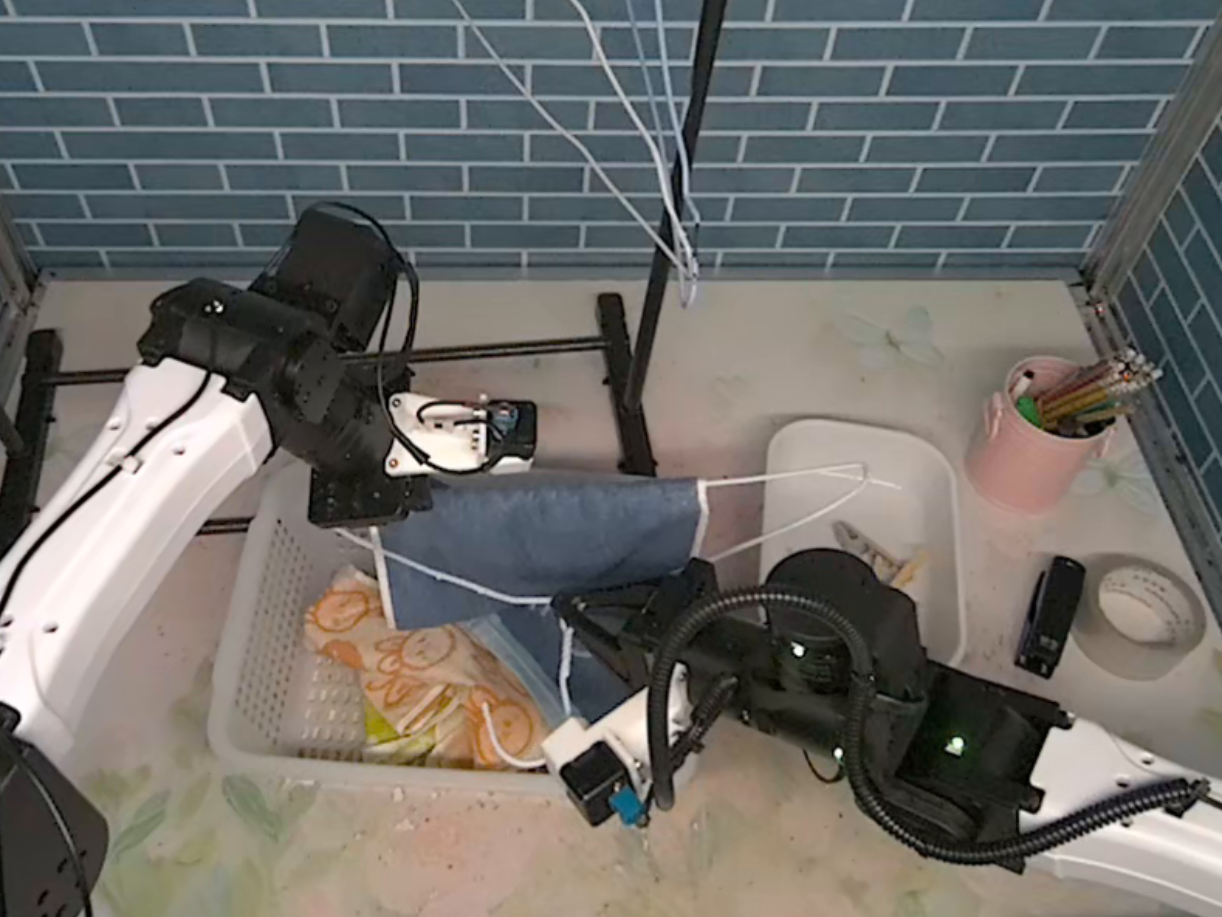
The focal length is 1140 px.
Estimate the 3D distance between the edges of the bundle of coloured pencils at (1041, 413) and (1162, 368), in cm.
10.1
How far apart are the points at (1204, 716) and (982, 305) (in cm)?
46.4
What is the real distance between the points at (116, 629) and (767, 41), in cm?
80.8
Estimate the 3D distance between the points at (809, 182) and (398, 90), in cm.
43.3
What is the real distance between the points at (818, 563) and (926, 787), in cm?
11.8
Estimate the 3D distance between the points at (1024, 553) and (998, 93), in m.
0.44
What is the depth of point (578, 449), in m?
1.10
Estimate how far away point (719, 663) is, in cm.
63.3
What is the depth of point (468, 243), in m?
1.26
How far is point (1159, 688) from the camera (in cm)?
95.1
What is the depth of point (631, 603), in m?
0.70
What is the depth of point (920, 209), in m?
1.21
